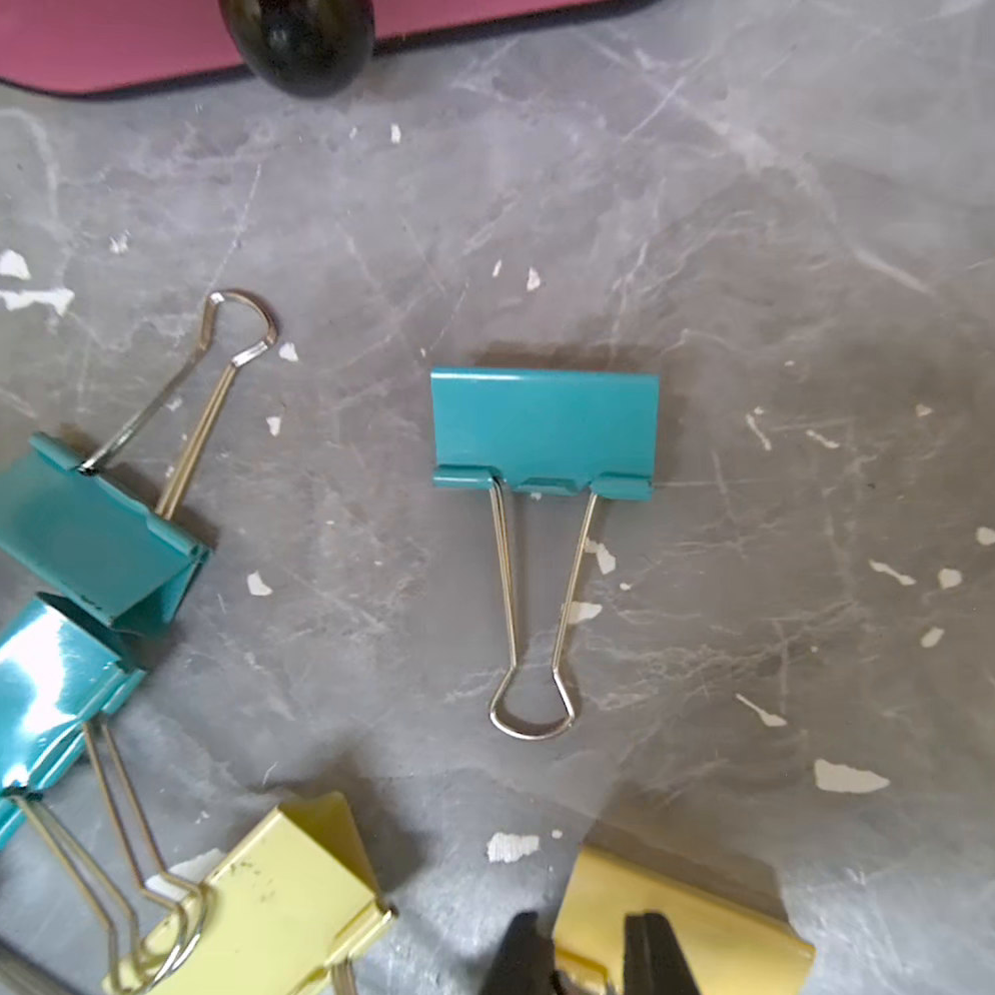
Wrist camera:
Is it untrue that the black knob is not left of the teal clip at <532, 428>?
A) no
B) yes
B
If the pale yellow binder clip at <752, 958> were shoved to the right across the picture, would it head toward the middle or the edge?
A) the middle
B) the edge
B
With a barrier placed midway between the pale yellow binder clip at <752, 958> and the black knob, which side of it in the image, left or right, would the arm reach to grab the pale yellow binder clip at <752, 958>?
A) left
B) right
B
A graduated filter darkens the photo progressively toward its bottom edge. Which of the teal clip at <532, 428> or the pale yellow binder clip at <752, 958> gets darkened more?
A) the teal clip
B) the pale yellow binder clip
B
